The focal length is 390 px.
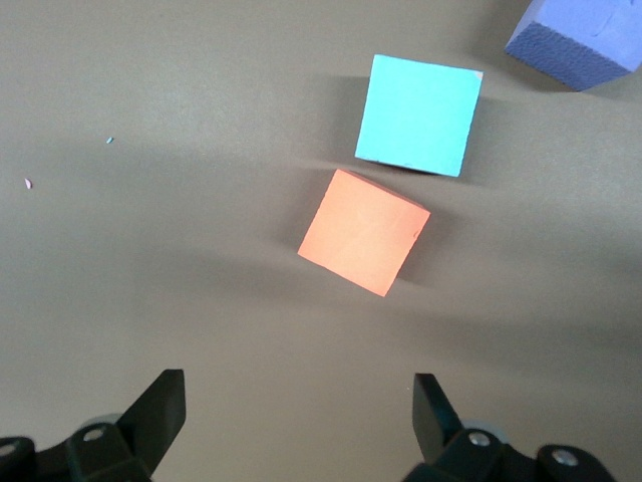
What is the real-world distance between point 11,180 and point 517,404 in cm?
46.4

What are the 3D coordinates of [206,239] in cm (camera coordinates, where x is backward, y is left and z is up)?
(-31.9, 9.7, 0.5)

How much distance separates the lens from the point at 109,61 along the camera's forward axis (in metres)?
0.30

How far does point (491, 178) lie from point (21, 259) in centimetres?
40.5

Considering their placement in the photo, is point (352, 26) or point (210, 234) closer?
point (352, 26)

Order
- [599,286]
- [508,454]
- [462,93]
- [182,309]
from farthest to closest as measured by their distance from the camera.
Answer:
[182,309] → [599,286] → [462,93] → [508,454]

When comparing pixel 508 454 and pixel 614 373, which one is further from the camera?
pixel 614 373

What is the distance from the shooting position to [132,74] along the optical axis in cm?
30.2

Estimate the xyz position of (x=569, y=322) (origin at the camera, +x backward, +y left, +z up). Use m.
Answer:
(-0.289, -0.183, -0.058)

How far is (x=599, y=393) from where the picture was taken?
0.29 m

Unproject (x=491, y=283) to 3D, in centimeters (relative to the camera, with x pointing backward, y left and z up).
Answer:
(-29.2, -12.6, -2.9)

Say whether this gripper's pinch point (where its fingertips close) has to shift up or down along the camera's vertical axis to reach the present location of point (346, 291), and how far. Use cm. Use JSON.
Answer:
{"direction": "up", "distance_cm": 2.5}

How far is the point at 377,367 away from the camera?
12.53 inches

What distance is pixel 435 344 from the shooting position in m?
0.31

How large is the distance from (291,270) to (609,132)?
0.25 metres

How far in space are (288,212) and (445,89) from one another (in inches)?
5.67

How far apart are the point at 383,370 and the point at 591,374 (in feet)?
0.51

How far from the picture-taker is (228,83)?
292 millimetres

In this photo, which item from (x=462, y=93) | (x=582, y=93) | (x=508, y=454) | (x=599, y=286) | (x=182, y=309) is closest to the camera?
(x=508, y=454)

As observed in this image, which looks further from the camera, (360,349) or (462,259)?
(360,349)

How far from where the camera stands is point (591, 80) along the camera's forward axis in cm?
23.4

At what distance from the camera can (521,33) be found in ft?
0.74

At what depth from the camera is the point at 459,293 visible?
29.7cm

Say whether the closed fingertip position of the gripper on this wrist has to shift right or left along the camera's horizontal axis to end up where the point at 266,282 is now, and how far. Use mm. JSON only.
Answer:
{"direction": "left", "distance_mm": 37}

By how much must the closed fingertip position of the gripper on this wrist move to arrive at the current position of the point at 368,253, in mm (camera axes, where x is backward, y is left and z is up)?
(-77, -38, 57)

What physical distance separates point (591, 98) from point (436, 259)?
14.8 centimetres

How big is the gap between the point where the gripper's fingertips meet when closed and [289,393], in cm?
18.3
